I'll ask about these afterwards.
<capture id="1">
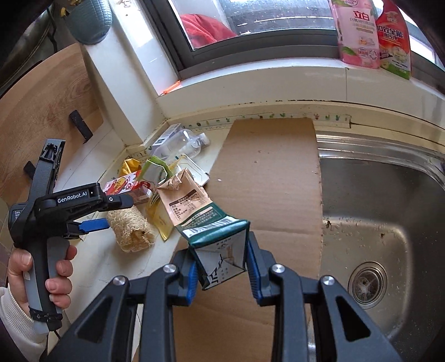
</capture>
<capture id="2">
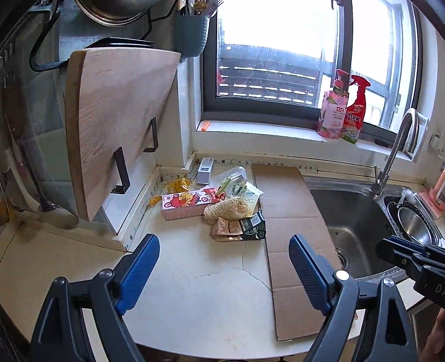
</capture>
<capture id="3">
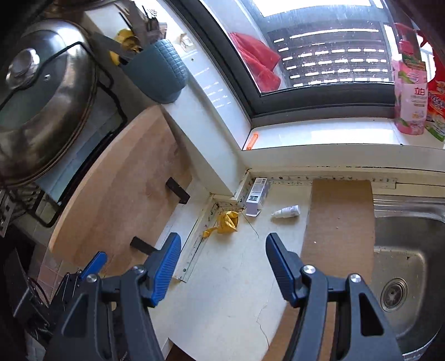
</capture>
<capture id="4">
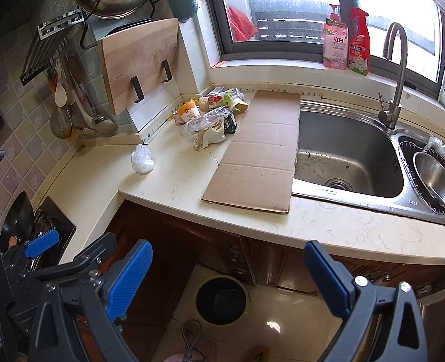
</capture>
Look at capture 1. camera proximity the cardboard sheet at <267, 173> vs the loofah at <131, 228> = the loofah
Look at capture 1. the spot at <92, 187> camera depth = 5 inches
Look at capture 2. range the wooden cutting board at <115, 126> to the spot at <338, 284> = 11 inches
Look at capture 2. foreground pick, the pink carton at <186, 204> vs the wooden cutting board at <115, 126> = the wooden cutting board
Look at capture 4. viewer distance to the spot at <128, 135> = 22 inches
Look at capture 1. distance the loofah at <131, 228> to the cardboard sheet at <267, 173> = 8 inches
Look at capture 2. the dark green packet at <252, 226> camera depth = 14 inches
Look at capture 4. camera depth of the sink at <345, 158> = 23 inches
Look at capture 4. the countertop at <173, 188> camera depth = 16 inches
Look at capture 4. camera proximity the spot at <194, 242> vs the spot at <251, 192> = the spot at <251, 192>
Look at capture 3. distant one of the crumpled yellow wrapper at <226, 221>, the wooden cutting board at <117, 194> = the crumpled yellow wrapper
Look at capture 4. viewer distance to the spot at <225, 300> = 33 inches
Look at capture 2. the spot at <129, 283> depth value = 3 inches
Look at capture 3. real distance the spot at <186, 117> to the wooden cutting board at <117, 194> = 8 inches
